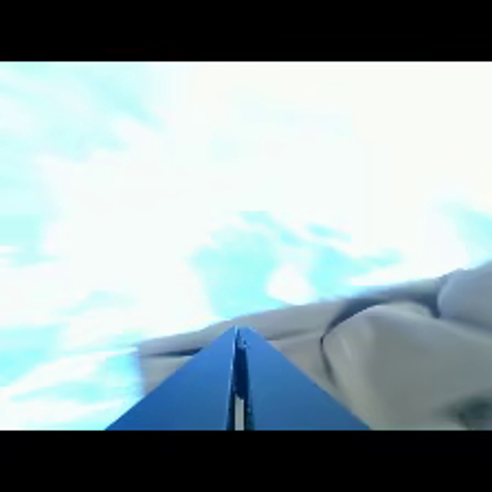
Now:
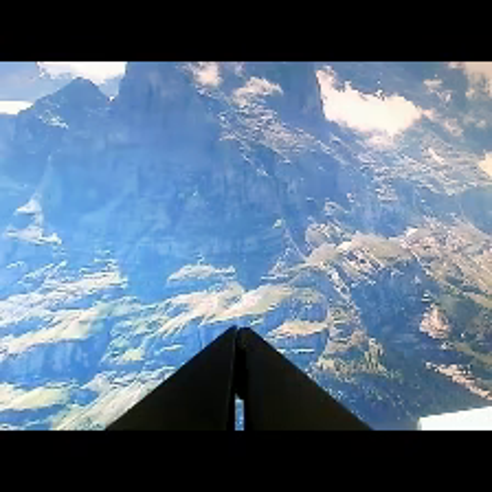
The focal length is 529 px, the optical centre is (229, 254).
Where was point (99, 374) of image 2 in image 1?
out of view
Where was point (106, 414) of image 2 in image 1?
out of view
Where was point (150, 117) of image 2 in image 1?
out of view
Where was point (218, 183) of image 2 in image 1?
out of view
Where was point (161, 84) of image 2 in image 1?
out of view
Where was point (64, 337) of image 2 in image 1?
out of view
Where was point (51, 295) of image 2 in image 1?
out of view
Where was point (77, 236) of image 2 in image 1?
out of view
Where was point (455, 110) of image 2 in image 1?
out of view
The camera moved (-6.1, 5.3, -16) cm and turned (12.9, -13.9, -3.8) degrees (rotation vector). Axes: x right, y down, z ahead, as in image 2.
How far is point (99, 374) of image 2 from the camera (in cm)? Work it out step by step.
Match in image 1: out of view, so can't triangulate
Depth by eye ≈ 49.5 cm
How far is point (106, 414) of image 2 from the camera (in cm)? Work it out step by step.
Match in image 1: out of view, so can't triangulate
Depth by eye ≈ 48.7 cm
